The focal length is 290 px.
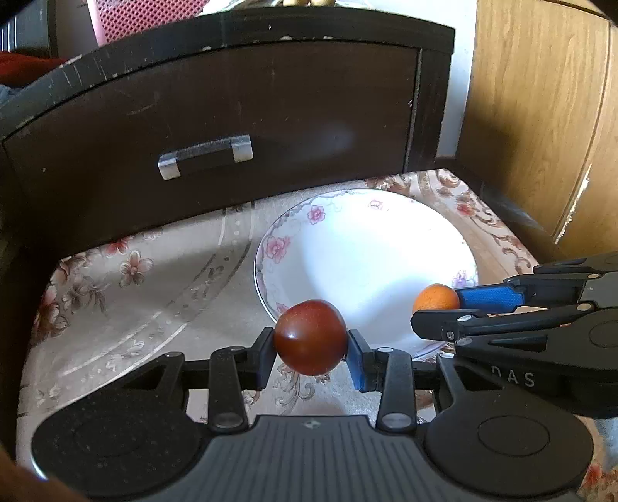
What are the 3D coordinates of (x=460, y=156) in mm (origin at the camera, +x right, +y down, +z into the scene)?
(495, -365, 808)

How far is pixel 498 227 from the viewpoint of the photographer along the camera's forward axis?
0.294 meters

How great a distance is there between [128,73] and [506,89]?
32.49 inches

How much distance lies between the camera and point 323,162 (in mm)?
301

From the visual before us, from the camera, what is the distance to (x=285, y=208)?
30.3 cm

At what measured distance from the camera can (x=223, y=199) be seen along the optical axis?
0.294 metres

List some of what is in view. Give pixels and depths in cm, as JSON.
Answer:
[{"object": "white flowered plate", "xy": [386, 236], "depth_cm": 27.6}, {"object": "dark red round fruit", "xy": [310, 337], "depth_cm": 13.1}, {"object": "orange fruit", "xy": [435, 297], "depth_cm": 17.2}, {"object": "metal handle", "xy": [205, 155], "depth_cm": 23.8}, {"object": "dark wooden drawer cabinet", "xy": [231, 116], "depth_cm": 23.7}]

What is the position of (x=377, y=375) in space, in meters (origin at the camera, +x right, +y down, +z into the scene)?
(0.026, 0.043, 0.105)

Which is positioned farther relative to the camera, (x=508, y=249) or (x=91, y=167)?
(x=508, y=249)

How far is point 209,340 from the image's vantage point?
22.1 cm

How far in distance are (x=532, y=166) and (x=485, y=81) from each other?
0.930ft

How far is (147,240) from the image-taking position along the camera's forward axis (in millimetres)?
281

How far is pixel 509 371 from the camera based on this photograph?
0.080 m

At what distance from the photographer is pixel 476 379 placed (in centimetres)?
7.7

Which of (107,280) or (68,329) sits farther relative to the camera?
(107,280)

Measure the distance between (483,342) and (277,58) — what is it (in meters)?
0.264

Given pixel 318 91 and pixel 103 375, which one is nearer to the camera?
pixel 103 375

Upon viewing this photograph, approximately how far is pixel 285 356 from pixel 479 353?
0.291 ft
